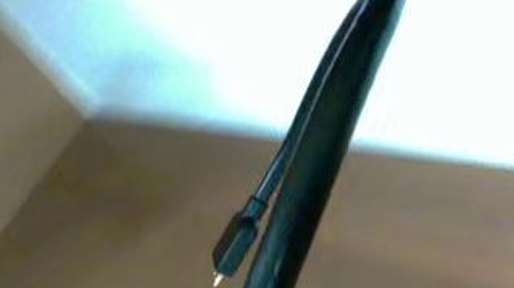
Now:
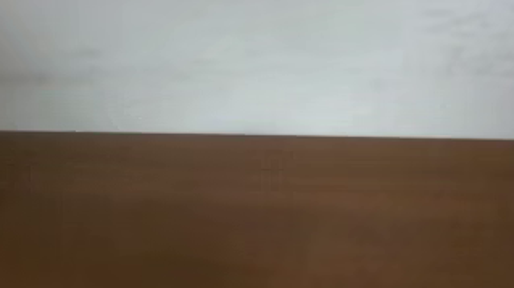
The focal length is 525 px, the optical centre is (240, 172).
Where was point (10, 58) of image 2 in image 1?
[162, 51]
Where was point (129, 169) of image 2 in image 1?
hidden
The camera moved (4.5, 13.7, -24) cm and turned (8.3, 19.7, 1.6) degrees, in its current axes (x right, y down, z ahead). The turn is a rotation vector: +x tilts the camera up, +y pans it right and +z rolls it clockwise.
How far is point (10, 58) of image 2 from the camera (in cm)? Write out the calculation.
In image 1: (162, 51)
Lens distortion: small
Without the rotation = (162, 51) rotated by (-8.3, -19.7, -1.6) degrees = (-39, 125)
Parallax in y = 125 − 58 = 67 px
Pixels from centre = 125 − 172 = -47 px
Depth = (focal length × move down − pixels from centre × move ahead) / parallax = (525 × 13.7 − (-47) × (-24)) / 67 = (7192.5 − 1128) / 67 = 6064.5 / 67 = 90.5 cm
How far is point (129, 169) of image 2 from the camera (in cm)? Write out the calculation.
In image 1: hidden, so can't triangulate
Depth ≈ 88.9 cm
